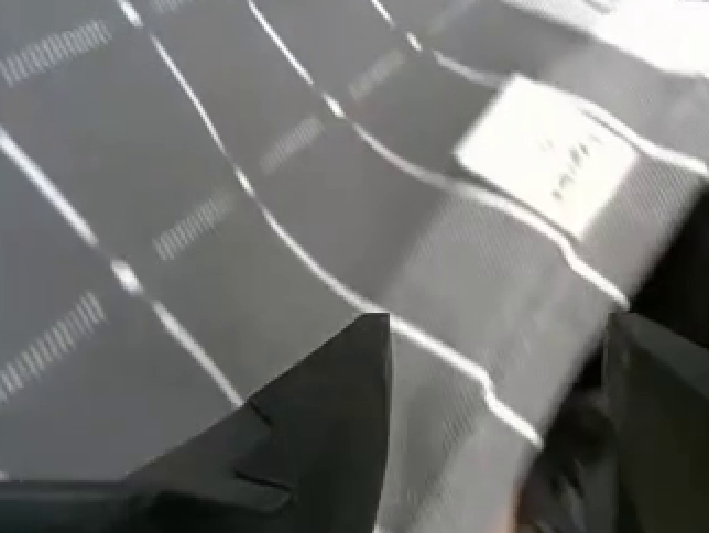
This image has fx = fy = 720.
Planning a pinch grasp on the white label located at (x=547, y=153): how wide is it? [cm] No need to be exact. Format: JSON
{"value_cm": 3}

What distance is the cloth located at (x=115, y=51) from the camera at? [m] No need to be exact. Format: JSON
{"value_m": 0.14}

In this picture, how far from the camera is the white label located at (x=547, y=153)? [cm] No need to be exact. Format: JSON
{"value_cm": 15}

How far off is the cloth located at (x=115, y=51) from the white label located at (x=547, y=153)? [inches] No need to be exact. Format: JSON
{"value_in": 4}

